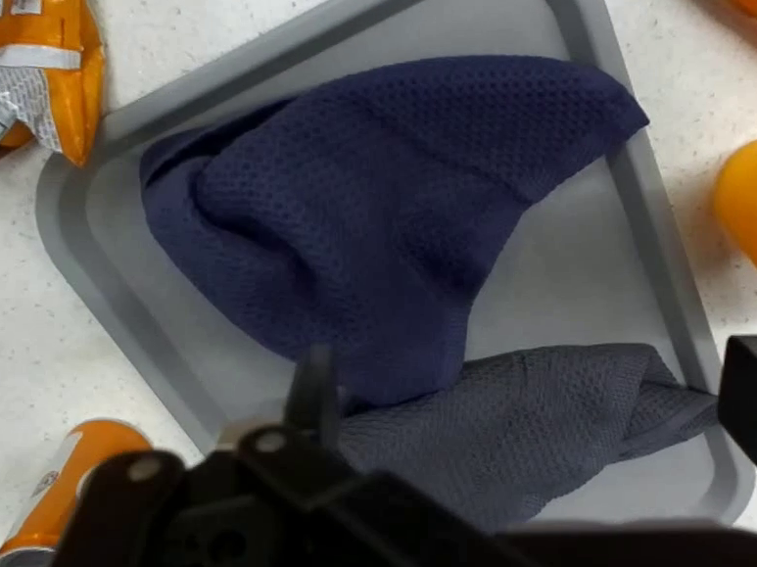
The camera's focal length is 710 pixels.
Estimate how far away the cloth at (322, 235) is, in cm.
32.8
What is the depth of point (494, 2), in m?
0.337
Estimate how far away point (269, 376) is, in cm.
43.1
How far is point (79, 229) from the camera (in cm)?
38.0
